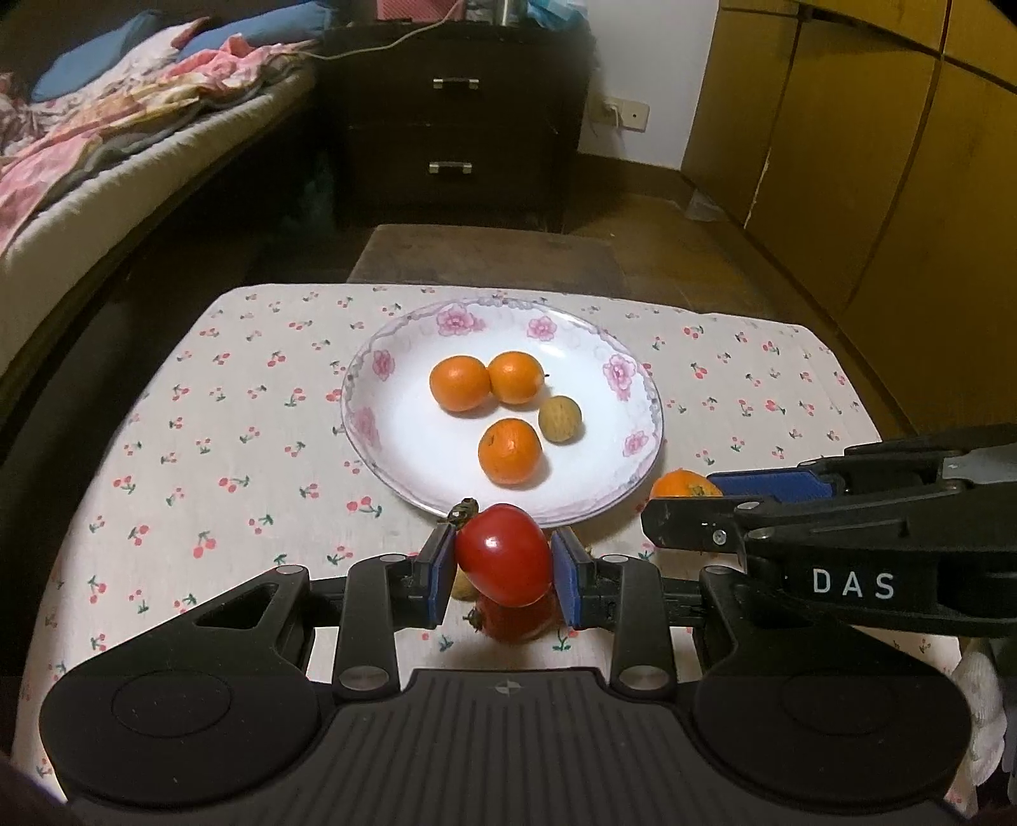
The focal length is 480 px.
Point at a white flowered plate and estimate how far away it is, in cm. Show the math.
Position in the image: (421, 448)
Edges: (343, 390), (662, 428)
Size in pixels = sqrt((662 - 343)^2 + (428 - 390)^2) = 321 px
Actual size: about 18.1 cm
Depth = focal length * actual size / size in pixels = 480 * 18.1 / 321 = 27.1 cm
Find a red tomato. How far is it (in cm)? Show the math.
Position in the image: (503, 551)
Edges: (475, 515), (539, 599)
Size in pixels = sqrt((539 - 475)^2 + (599 - 515)^2) = 106 px
Actual size: about 3.4 cm
Depth = focal length * actual size / size in pixels = 480 * 3.4 / 106 = 15.4 cm
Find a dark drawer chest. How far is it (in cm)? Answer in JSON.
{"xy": [457, 124], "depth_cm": 85.1}
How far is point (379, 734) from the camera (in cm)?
4.7
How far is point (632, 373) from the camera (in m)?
0.298
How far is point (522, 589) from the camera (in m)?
0.144
